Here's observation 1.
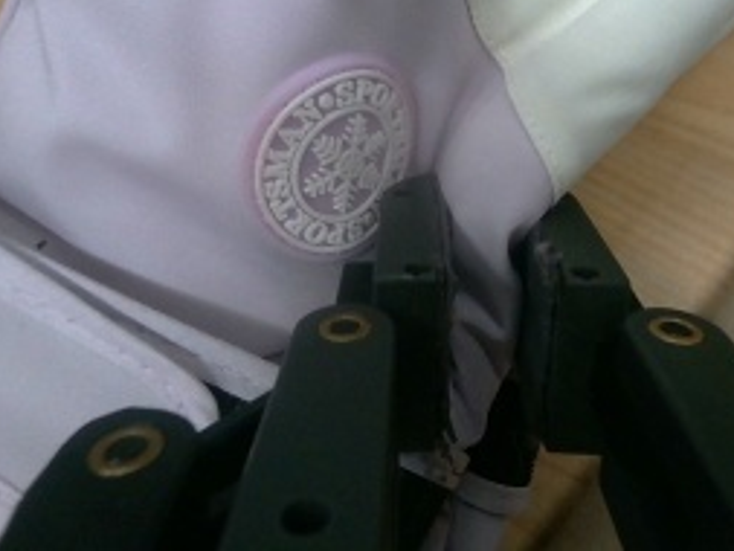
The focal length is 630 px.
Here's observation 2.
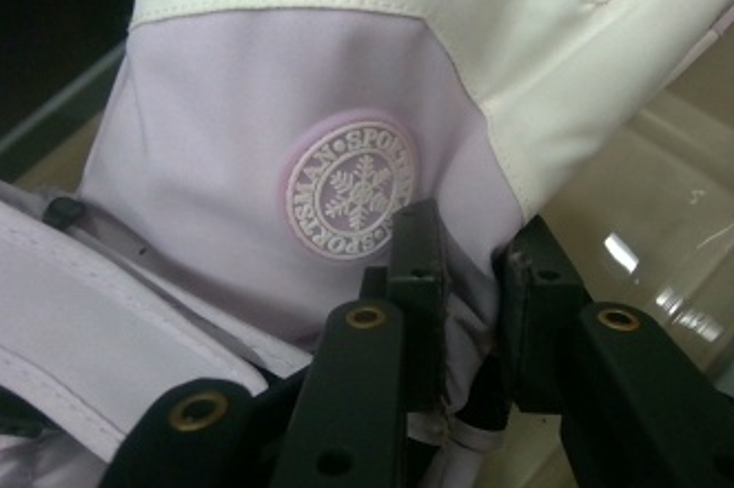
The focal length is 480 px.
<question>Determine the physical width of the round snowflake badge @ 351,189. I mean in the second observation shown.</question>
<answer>about 0.019 m</answer>
